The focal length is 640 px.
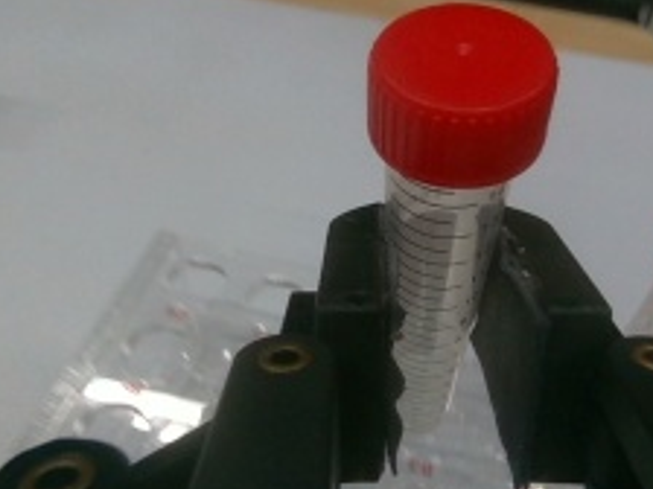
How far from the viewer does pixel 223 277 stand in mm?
185

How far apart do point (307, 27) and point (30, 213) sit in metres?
0.213

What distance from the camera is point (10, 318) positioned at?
0.853ft

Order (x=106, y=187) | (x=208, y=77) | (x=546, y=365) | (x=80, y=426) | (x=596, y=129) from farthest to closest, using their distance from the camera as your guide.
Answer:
(x=208, y=77) > (x=596, y=129) > (x=106, y=187) > (x=80, y=426) > (x=546, y=365)

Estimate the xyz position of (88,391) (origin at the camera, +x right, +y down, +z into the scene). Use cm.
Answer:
(-5.7, 3.6, 16.0)

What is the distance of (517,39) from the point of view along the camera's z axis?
59 millimetres

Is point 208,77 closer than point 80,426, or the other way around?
point 80,426

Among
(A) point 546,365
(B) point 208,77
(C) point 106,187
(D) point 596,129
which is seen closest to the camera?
(A) point 546,365

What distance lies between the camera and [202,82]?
37.2cm

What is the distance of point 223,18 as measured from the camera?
0.421 meters

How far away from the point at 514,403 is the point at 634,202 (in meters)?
0.267

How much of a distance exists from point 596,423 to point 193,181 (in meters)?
0.265

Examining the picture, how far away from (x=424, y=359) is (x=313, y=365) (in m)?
0.037

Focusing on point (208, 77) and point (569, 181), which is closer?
point (569, 181)

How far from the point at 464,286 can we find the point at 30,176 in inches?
11.22

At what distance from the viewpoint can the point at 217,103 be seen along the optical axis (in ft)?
1.179

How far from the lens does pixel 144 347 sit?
6.66 inches

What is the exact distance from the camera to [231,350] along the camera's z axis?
17.0cm

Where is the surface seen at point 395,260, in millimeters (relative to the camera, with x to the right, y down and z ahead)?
(9, 2, 85)

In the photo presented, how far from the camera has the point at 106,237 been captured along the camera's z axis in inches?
11.40

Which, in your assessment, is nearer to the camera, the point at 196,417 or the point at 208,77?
the point at 196,417

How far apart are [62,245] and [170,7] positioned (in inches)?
8.53

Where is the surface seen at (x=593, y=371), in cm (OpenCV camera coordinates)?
(3.1, 1.5, 7.2)
